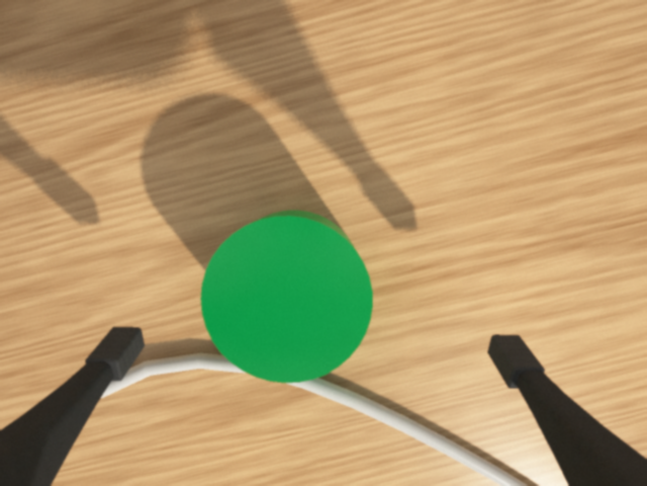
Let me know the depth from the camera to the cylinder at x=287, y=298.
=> 10.6 centimetres.
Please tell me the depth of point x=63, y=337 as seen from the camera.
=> 13.8 centimetres.
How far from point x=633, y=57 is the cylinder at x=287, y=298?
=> 14.0 centimetres.
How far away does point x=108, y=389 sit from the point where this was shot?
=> 13.5 centimetres.
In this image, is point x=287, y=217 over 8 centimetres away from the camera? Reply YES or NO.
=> YES.
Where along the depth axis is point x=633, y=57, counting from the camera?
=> 12.7 centimetres.
